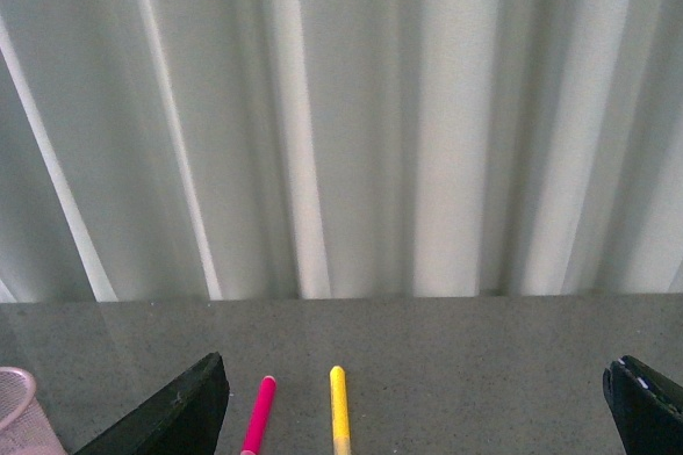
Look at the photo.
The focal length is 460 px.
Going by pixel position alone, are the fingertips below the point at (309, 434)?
No

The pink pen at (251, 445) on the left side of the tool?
Yes

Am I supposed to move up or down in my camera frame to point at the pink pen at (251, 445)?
Down

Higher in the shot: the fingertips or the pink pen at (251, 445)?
The fingertips

